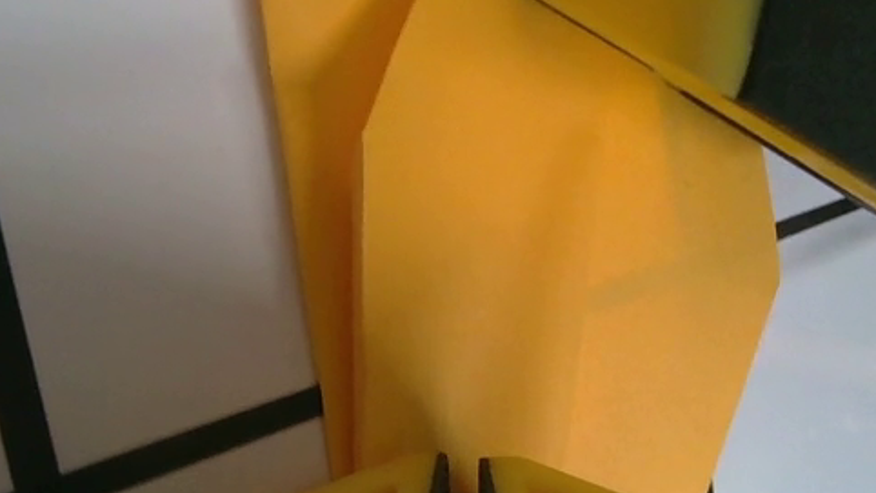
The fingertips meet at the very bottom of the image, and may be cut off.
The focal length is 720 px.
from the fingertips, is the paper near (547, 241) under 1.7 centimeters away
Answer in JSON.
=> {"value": false}
